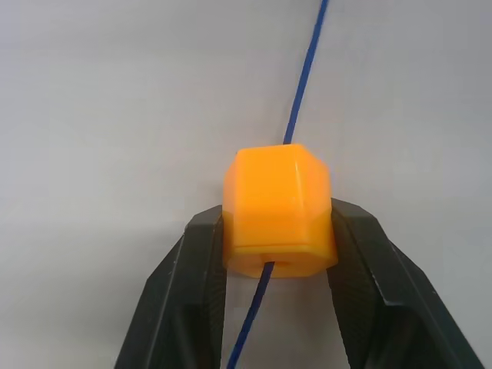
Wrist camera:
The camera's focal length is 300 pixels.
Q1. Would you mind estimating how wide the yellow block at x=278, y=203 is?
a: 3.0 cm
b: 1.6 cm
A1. a

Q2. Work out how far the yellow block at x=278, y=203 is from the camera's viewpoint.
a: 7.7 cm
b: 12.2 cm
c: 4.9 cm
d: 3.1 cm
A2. a

